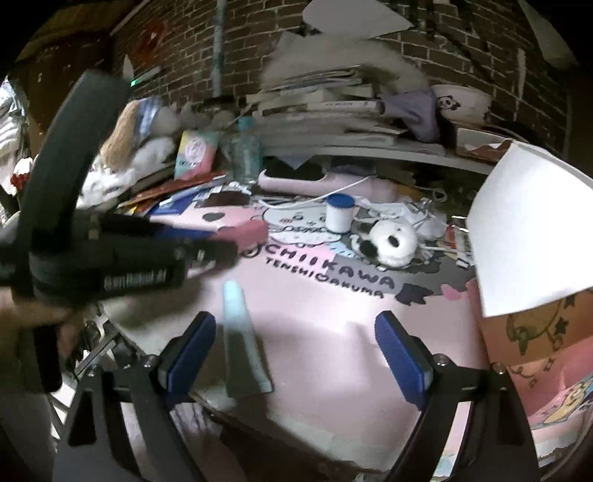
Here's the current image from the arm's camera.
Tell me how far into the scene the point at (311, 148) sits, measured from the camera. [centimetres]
Roughly 31.5 cm
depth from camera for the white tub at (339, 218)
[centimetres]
Roughly 22.8 cm
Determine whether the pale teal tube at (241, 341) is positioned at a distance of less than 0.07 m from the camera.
No
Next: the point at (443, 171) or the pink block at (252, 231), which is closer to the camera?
The pink block at (252, 231)
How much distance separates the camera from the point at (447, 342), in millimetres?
Roughly 127 mm
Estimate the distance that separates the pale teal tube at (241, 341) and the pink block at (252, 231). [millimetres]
Roughly 102 mm
